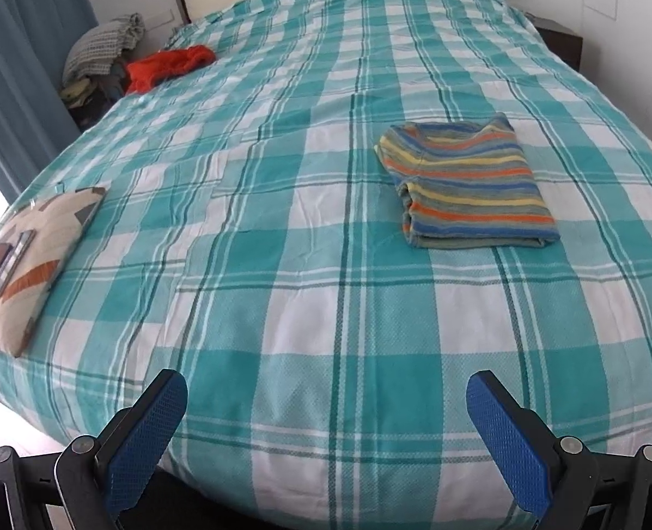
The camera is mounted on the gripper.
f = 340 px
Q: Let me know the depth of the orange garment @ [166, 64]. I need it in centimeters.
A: Around 112.4 centimeters.
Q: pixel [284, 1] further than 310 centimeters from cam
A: No.
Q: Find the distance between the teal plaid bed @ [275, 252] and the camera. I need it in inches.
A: Around 15.9 inches.
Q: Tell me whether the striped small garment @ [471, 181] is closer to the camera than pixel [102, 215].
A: Yes.
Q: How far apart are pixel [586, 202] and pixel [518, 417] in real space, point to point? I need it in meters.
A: Around 0.447 meters.
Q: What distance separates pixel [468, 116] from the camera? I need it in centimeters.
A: Around 51.5 centimeters.
